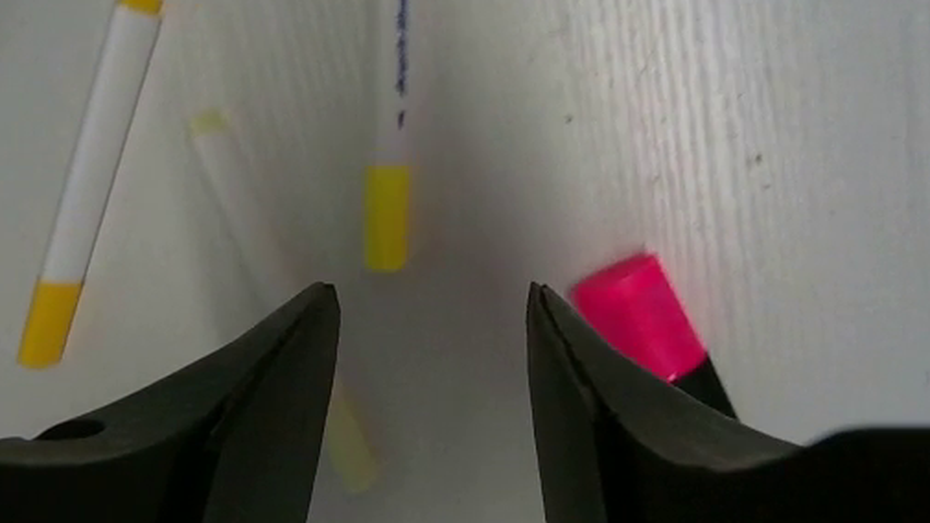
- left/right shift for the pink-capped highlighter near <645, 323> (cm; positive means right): 5.6
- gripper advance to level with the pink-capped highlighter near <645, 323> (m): 0.021
